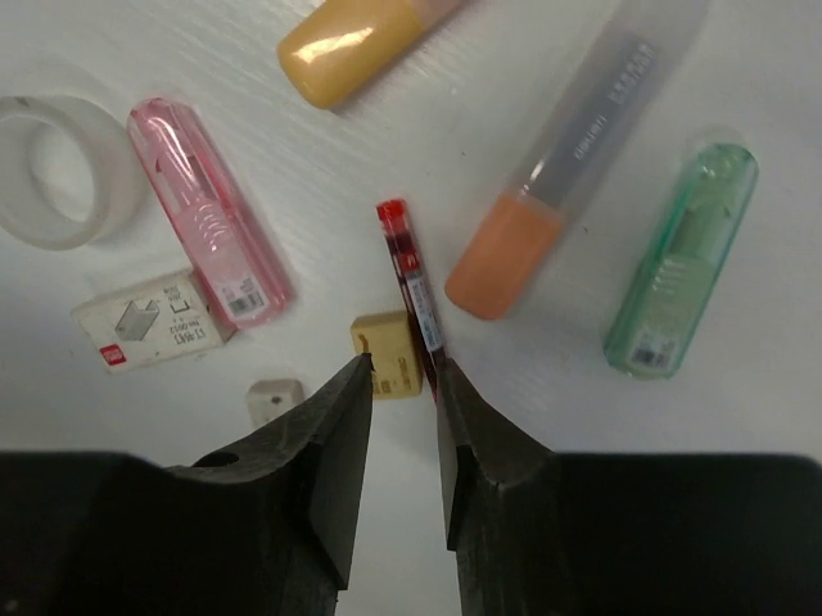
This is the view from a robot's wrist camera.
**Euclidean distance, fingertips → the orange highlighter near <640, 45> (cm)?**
11.7 cm.

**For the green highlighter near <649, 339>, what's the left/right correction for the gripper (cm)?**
Right: 8.7 cm.

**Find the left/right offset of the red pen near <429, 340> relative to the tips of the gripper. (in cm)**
Right: 0.8 cm.

